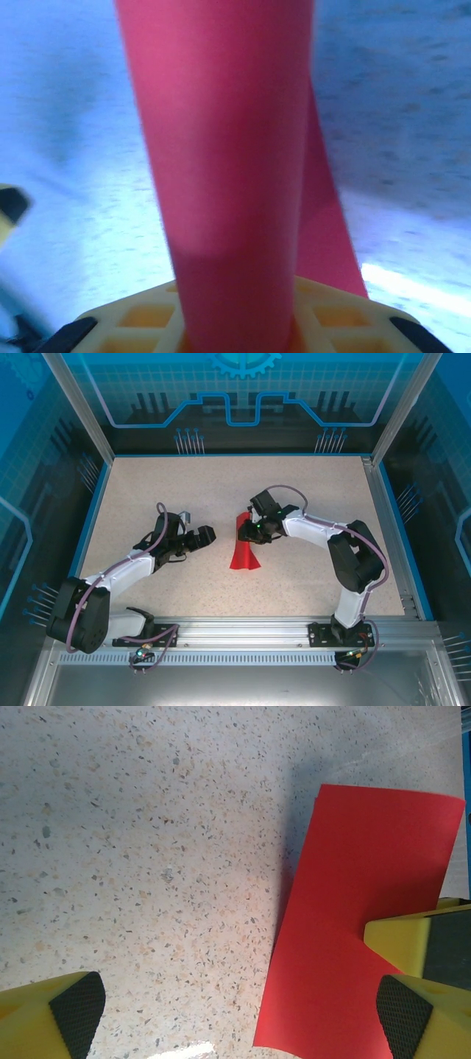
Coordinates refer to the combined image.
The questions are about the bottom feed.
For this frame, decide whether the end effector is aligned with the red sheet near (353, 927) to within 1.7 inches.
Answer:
No
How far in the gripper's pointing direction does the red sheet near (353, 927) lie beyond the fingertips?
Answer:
93 millimeters
